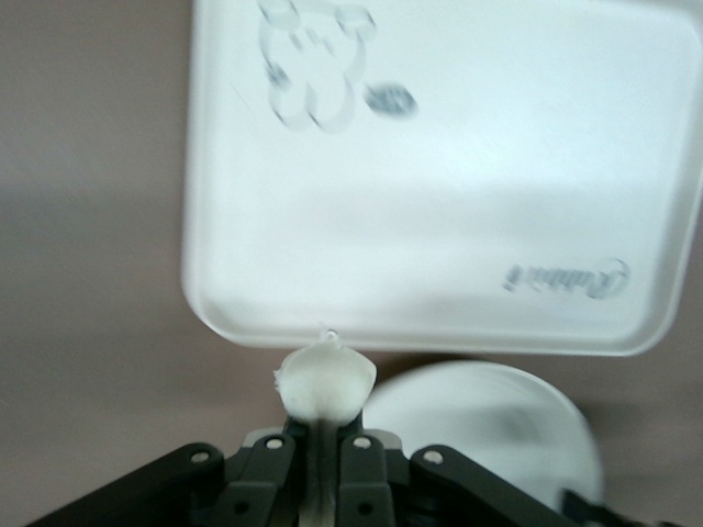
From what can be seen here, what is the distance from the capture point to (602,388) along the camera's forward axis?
0.957ft

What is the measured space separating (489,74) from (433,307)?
0.138 meters

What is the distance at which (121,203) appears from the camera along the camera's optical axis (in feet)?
0.736

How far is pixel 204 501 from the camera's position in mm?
107

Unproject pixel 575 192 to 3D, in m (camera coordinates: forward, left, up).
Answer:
(0.259, -0.135, 0.046)

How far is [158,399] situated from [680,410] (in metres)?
0.356

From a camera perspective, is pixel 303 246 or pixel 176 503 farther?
pixel 303 246

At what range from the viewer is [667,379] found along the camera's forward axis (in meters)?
0.299

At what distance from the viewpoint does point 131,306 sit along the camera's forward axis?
23.4 centimetres

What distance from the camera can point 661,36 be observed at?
251 millimetres

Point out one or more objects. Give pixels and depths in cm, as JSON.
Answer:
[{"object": "bun", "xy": [323, 381], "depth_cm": 13.2}]

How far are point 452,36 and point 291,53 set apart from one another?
8.8 centimetres

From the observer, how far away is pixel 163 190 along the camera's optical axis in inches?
8.91

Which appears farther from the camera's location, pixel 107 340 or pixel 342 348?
pixel 107 340

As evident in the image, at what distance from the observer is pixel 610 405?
0.969ft

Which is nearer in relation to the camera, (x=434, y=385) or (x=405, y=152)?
(x=405, y=152)

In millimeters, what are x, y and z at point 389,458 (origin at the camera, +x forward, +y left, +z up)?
(115, -9, -52)

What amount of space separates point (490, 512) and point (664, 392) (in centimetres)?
28.6
